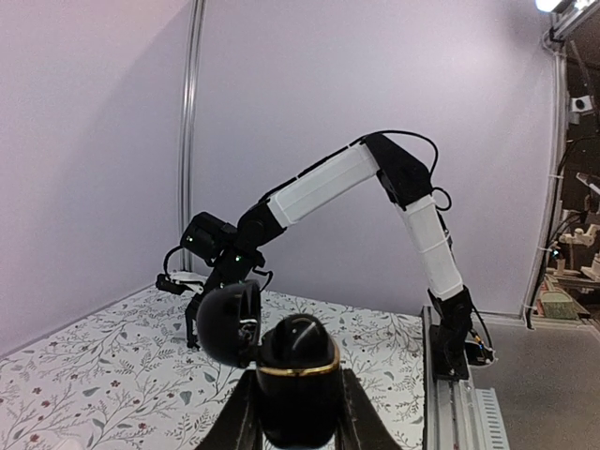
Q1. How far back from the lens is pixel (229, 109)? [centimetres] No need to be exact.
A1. 87 centimetres

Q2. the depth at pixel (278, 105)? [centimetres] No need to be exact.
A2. 82 centimetres

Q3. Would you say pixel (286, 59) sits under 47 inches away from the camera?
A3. Yes

